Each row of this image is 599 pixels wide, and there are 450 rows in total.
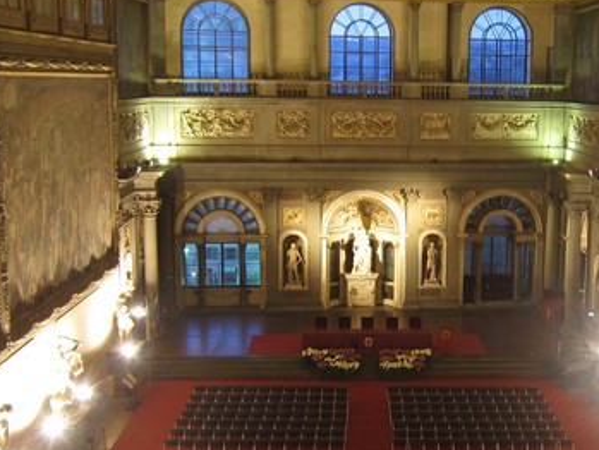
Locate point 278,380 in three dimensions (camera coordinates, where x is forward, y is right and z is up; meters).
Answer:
(25.48, -0.56, -4.43)

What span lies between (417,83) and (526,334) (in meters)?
9.03

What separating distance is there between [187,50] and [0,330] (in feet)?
53.6

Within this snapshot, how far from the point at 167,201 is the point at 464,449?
14591mm

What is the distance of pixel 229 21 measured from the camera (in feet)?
101

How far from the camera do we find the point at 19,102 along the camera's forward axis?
17.7 metres

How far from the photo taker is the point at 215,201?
30.8 meters

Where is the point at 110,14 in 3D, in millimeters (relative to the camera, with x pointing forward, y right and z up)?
(24373, -4795, 5395)

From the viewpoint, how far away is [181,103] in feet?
98.4

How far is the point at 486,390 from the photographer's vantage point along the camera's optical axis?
23.2 m

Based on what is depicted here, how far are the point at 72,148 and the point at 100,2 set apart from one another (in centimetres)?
468

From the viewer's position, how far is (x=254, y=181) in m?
30.2

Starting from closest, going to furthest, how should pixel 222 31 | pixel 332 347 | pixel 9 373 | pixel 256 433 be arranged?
pixel 9 373 < pixel 256 433 < pixel 332 347 < pixel 222 31

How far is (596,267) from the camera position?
25.0 meters

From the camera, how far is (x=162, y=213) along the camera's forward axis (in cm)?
3052

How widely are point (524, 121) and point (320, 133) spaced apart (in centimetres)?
687

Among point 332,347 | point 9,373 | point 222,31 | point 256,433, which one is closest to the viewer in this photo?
point 9,373

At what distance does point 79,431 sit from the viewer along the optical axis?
19.8m

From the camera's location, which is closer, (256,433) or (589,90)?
(256,433)

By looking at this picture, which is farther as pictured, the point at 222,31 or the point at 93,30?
the point at 222,31

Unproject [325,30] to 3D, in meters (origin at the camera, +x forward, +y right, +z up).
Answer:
(30.62, 0.93, 6.49)

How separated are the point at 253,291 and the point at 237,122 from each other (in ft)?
18.7

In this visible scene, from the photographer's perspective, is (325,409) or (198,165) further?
(198,165)
